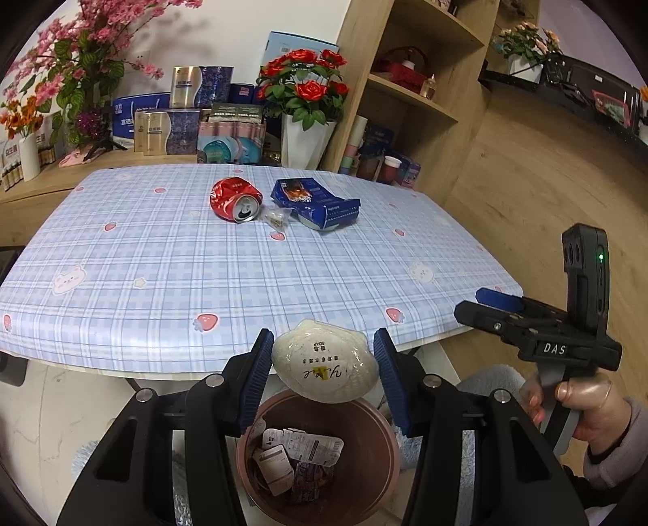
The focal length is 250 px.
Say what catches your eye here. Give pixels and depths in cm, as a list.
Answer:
- bin [381,457]: 34.5 cm

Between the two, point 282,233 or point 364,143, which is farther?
point 364,143

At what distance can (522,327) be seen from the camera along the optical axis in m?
0.12

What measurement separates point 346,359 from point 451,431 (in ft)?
0.21

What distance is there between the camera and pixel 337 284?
37.1 centimetres

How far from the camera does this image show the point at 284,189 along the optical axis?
48.2 centimetres

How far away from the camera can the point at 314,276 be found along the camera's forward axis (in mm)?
370

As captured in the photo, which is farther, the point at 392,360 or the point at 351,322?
the point at 351,322

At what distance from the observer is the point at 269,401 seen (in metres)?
0.35

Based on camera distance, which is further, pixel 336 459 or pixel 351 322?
pixel 336 459

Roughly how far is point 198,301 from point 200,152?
543 mm

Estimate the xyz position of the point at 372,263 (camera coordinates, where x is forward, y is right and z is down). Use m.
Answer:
(0.438, 0.090, -0.009)

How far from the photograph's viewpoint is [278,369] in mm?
113

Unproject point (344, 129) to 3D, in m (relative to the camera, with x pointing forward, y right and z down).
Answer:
(0.681, 0.067, -0.429)

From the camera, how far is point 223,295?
0.30m

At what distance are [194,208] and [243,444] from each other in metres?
0.42

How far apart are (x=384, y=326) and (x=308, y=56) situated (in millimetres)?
663

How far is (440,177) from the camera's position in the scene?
0.88 m
